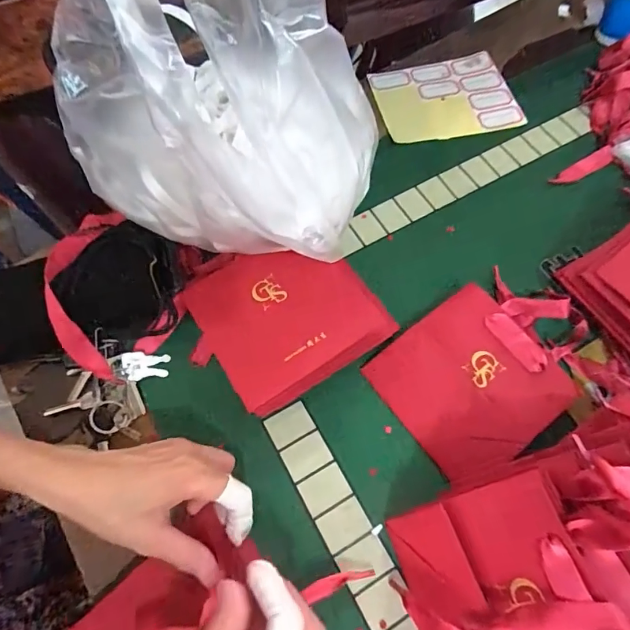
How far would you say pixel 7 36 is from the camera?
0.33 m

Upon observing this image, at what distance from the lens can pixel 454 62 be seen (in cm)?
57.1

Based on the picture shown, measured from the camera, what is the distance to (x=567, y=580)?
25.6 cm

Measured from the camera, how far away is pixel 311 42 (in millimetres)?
293

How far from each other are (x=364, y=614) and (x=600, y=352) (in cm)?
31.8

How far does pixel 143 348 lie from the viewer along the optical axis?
0.42 m

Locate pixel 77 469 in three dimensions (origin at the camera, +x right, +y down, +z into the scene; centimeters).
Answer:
(-15.8, 10.2, 28.8)

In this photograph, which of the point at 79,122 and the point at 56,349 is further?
the point at 56,349

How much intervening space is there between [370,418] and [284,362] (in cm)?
9.5

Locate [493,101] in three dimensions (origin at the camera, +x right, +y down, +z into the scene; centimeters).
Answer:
(22.2, -26.6, 54.2)

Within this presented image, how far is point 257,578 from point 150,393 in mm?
199

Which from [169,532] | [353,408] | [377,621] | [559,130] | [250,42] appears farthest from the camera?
[559,130]

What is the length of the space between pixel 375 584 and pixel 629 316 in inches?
12.30

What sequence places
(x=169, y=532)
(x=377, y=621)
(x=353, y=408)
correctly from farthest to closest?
(x=353, y=408), (x=377, y=621), (x=169, y=532)

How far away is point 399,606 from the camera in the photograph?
33.4 centimetres

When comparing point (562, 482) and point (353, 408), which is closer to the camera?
point (562, 482)

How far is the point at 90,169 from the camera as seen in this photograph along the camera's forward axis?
1.213ft

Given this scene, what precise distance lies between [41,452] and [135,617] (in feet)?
0.48

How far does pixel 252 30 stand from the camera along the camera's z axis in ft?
0.86

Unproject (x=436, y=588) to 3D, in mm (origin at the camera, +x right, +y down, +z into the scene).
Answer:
(86, 195, 310)

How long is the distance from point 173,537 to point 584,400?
14.17 inches

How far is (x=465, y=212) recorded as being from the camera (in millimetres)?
480

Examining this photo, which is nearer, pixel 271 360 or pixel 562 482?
pixel 562 482
